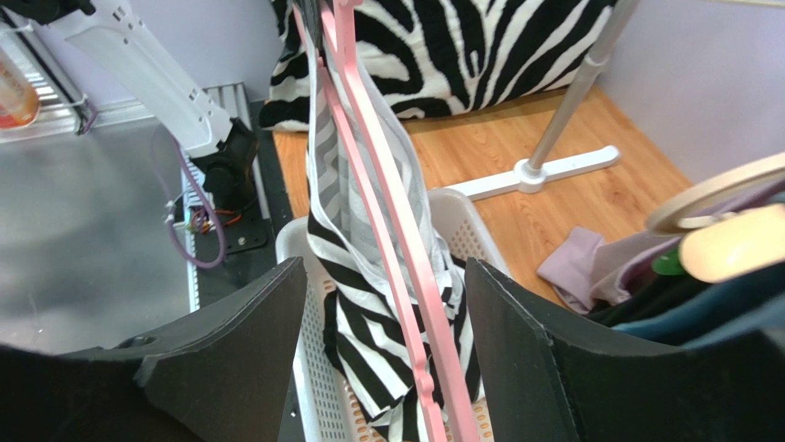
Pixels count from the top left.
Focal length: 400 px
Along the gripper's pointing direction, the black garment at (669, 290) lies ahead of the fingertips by 0.05 metres.
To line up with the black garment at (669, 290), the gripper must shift right.
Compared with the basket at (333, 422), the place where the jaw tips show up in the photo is higher.
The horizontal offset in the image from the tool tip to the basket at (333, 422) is 0.06 metres to the left.
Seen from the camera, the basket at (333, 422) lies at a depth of 0.44 metres.
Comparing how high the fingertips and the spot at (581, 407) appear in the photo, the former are higher.
